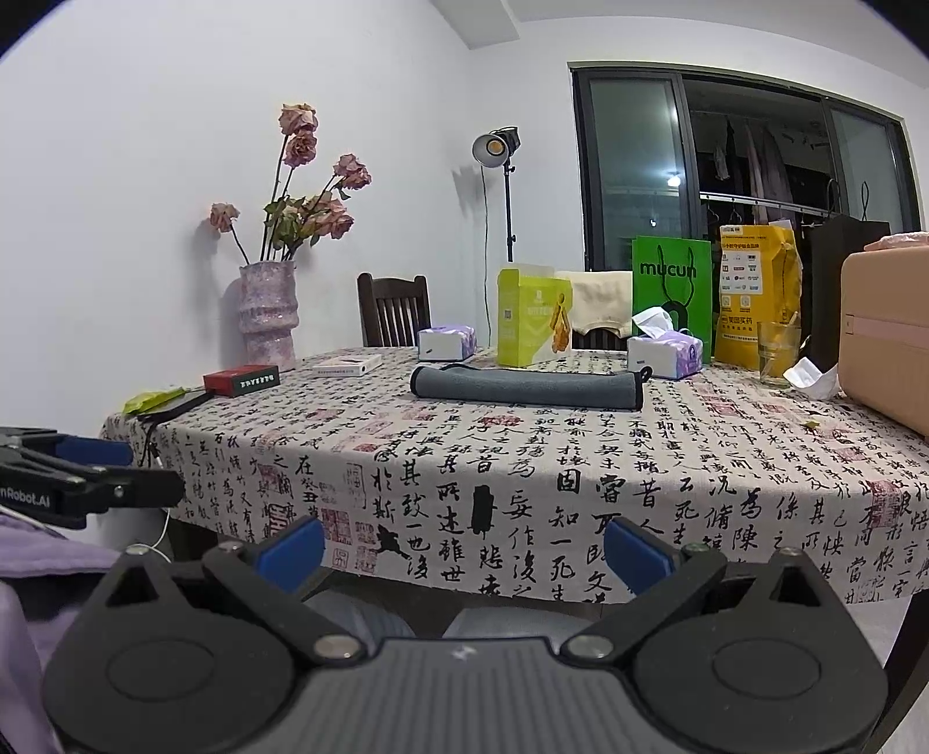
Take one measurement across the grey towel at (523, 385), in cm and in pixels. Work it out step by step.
Physical size: about 29.3 cm
Edge pixels: (410, 384), (642, 388)
Apparent size = sqrt((642 - 410)^2 + (388 - 384)^2) = 232 px
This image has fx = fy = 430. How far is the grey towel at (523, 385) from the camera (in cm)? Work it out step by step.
Depth = focal length * physical size / apparent size = 430 * 29.3 / 232 = 54.3 cm
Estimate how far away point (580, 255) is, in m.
2.181
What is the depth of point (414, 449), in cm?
37.8
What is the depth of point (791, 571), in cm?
6.8
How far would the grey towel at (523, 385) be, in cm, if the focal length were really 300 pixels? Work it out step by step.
Depth = focal length * physical size / apparent size = 300 * 29.3 / 232 = 37.9 cm
